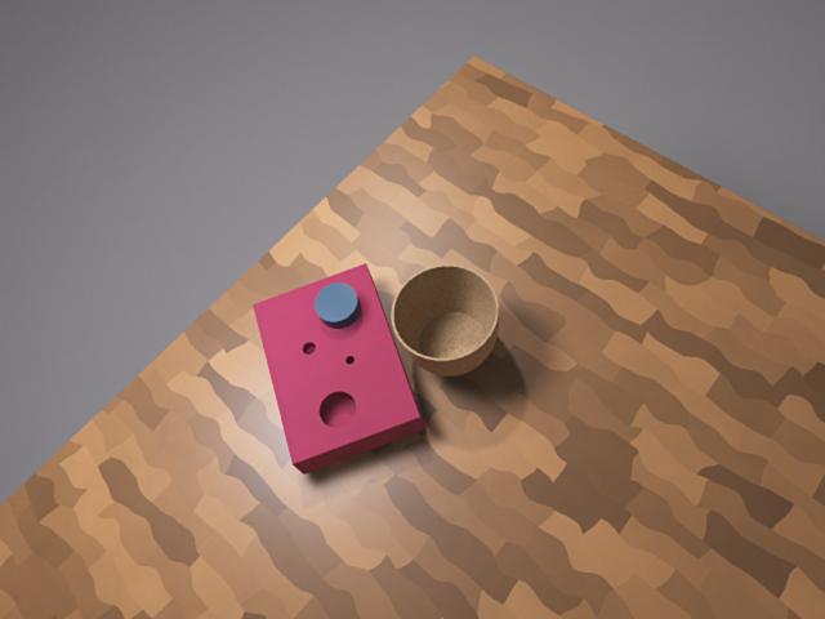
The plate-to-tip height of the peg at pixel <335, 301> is 0.016 m.
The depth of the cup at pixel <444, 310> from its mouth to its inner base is 0.070 m.
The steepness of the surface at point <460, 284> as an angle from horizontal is 83°.
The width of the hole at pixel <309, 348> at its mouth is 0.013 m.
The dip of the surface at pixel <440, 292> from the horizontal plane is 78°.
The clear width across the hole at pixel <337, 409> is 0.036 m.
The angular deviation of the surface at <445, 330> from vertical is 90°.
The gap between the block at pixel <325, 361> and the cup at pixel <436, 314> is 0.007 m.
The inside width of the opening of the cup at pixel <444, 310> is 0.095 m.
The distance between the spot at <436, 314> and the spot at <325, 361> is 0.125 m.
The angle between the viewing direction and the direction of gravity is 29°.
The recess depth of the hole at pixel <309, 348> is 0.011 m.
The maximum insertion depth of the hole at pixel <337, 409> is 0.019 m.
